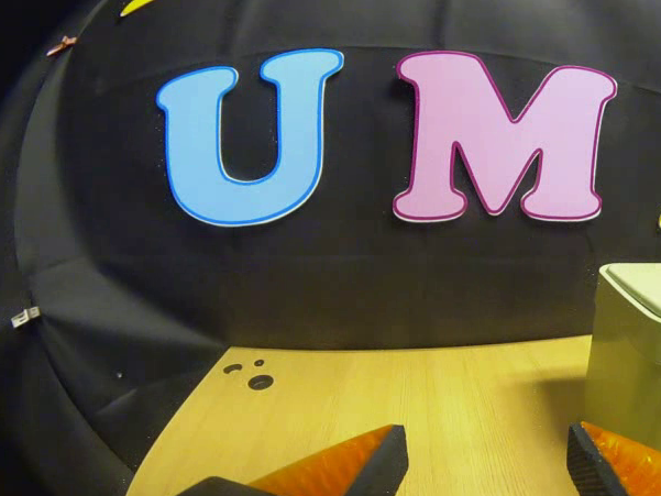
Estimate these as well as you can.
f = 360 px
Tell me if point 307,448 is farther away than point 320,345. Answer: No
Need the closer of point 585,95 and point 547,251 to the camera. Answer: Point 585,95
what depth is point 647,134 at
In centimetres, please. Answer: 36.9 centimeters
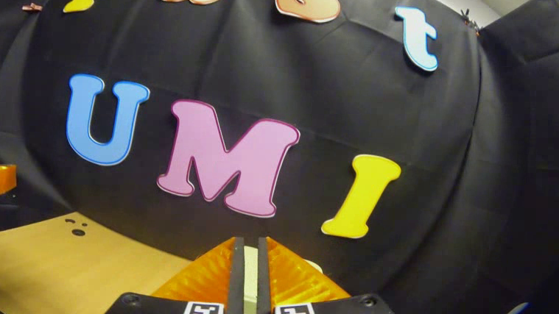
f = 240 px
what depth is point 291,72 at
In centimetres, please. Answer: 59.3 centimeters
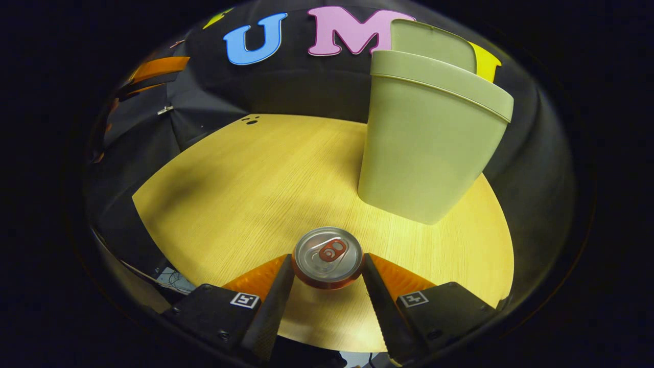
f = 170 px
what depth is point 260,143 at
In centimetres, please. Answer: 47.6 centimeters
